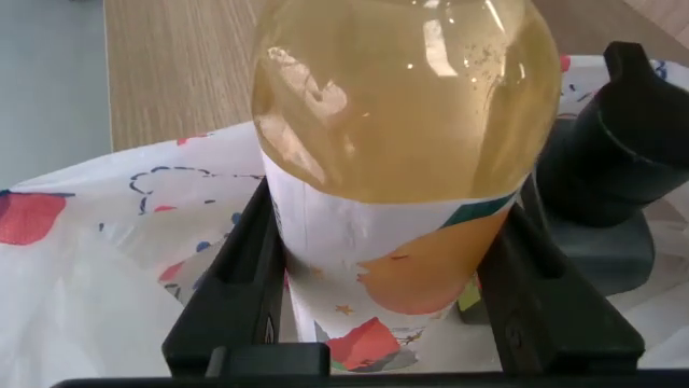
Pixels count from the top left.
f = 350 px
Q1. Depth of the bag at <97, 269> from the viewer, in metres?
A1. Its depth is about 0.136 m.

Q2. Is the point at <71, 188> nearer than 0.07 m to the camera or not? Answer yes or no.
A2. No.

